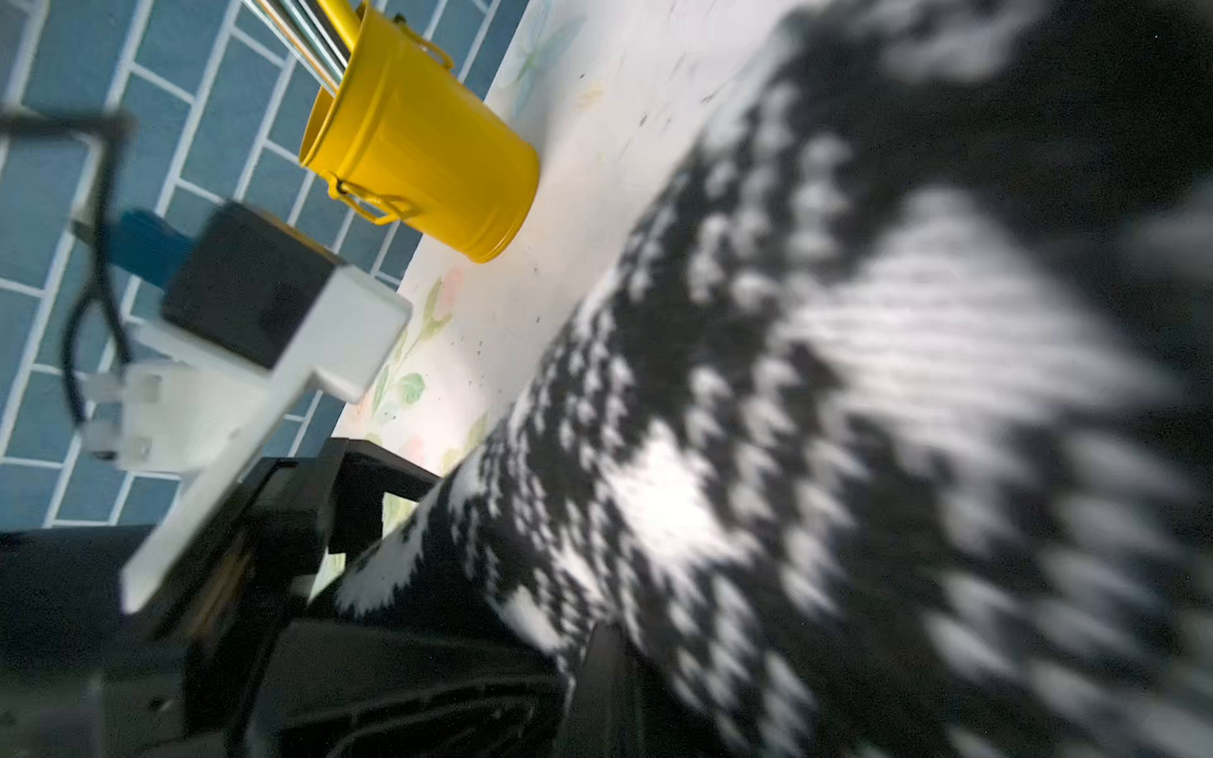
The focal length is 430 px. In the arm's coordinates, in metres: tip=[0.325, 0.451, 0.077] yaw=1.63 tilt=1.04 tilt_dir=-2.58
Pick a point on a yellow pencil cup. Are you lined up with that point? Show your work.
Yellow pencil cup: at (426, 144)
Going straight down, the gripper lands at: (732, 613)
Error right in the image ≈ -0.129 m
Error up in the image ≈ 0.227 m
Image right, in the arm's axes = (cos(yaw), sin(yaw)) = (cos(1.63), sin(1.63)) = (-0.059, 0.998)
Image up, in the arm's axes = (-sin(yaw), cos(yaw)) = (-0.998, -0.059)
Move = error right × image right + error up × image up = -0.129 × (-0.059, 0.998) + 0.227 × (-0.998, -0.059) = (-0.219, -0.142) m
Target = tip + move = (0.325, 0.451) + (-0.219, -0.142) = (0.106, 0.309) m
Distance to move = √((-0.219)² + (-0.142)²) = 0.261 m
Lined up (within 0.02 m)? 0.261 ≥ 0.02, so no
